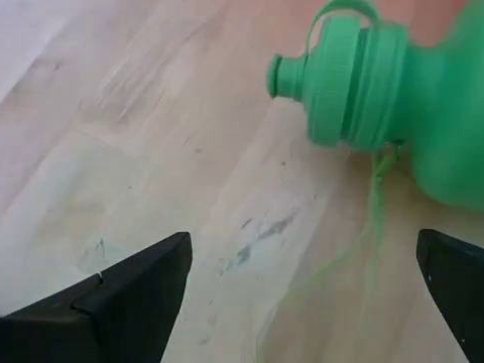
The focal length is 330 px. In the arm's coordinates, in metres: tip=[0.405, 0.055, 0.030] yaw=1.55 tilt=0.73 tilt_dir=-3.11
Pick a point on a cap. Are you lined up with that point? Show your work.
Cap: at (346, 74)
Where the gripper would land if lowered vertically: (301, 258)
Offset right in the picture ≈ 0.015 m
Offset up in the picture ≈ 0.050 m
Picture right, in the arm's axes = (cos(yaw), sin(yaw)) = (cos(1.55), sin(1.55)) = (0.021, 1.000)
Picture up, in the arm's axes = (-sin(yaw), cos(yaw)) = (-1.000, 0.021)
Move = offset right × picture right + offset up × picture up = 0.015 × (0.021, 1.000) + 0.050 × (-1.000, 0.021) = (-0.050, 0.016) m
Target = tip + move = (0.405, 0.055) + (-0.050, 0.016) = (0.355, 0.071) m
Length of the move = √((-0.050)² + 0.016²) = 0.052 m
Lined up (within 0.02 m)? 0.052 ≥ 0.02, so no
